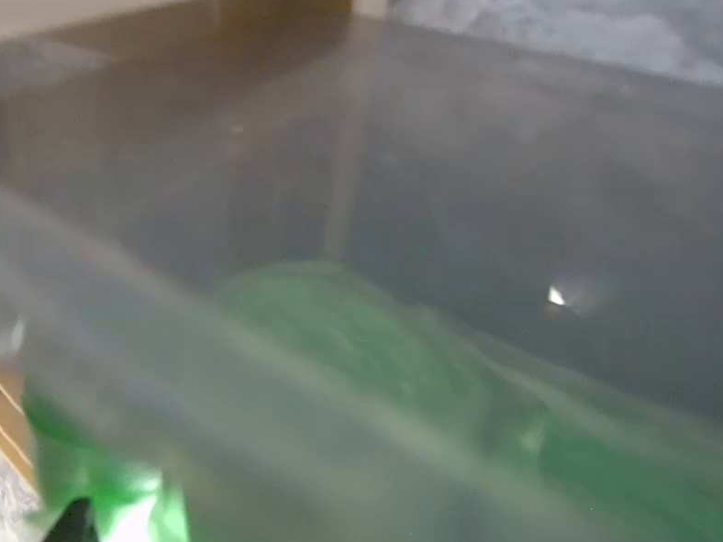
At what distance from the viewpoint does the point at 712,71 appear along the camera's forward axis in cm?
7.5

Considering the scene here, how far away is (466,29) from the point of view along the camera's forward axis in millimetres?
86

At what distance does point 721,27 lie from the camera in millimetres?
73

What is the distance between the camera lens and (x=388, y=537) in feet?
0.166
